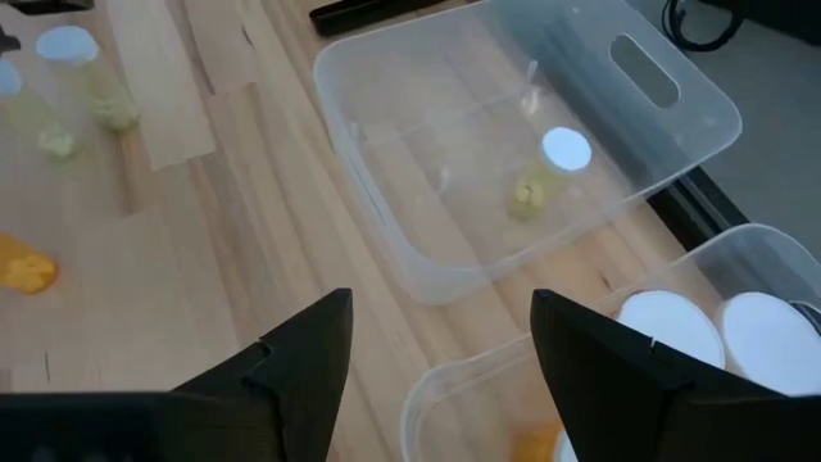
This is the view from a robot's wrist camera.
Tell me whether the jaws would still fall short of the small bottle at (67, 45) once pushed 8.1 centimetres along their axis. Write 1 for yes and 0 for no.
1
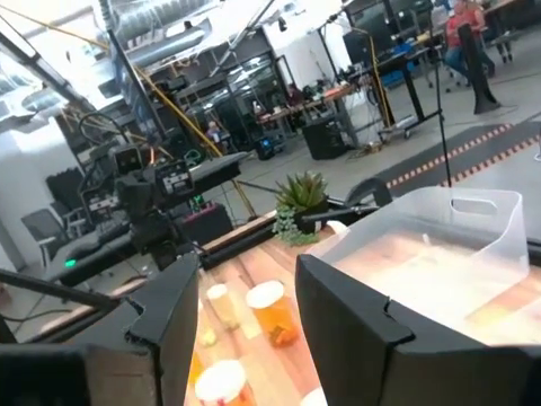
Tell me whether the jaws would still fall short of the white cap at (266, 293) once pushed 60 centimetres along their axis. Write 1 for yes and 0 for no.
0
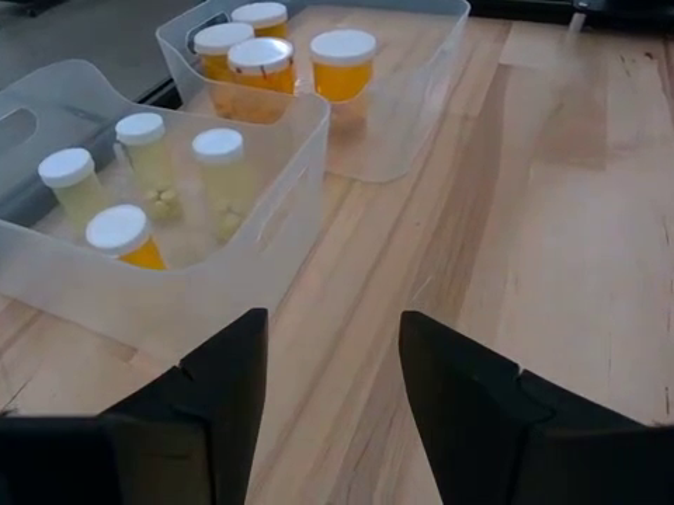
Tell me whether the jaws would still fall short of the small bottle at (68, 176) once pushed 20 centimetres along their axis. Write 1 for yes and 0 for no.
0
